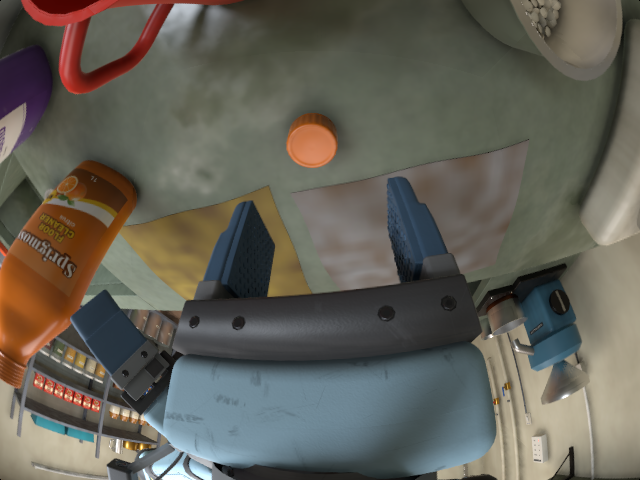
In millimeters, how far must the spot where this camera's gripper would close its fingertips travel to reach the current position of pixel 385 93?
113

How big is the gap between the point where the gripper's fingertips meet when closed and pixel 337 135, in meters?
0.09

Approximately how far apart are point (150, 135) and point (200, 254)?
0.18m

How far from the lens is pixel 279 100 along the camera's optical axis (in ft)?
0.53

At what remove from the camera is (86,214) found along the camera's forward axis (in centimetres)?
15.1

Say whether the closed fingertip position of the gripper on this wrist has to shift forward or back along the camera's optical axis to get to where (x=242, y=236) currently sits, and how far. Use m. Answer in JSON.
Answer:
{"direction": "back", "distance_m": 0.024}

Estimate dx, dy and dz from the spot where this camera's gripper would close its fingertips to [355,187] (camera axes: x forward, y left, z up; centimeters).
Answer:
(9.3, -3.1, 3.6)

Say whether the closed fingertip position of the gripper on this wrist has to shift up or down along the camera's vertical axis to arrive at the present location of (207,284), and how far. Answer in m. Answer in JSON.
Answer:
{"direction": "down", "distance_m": 0.031}

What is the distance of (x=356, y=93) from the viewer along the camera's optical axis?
0.16 metres

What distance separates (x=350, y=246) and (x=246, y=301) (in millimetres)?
224

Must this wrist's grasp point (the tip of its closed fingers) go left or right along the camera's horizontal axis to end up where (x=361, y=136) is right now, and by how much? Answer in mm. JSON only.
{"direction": "right", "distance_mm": 32}

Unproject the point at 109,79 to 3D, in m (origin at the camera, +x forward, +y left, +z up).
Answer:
(0.077, 0.120, 0.092)

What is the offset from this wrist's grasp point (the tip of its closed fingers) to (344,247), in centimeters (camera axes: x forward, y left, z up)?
(15.8, -2.7, -2.3)

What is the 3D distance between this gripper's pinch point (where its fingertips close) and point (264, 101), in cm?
11.0

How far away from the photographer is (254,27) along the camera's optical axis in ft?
0.39

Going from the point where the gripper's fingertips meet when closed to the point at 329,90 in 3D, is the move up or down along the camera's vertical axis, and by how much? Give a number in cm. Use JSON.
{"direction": "up", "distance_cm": 9.9}

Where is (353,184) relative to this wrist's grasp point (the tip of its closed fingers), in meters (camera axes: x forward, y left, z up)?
(0.091, -0.029, 0.039)

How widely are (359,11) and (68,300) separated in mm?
315

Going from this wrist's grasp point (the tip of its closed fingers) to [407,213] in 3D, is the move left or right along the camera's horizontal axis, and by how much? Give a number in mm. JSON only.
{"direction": "right", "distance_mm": 33}

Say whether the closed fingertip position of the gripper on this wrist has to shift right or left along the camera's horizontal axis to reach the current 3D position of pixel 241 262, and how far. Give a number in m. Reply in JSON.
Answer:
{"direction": "left", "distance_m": 0.037}
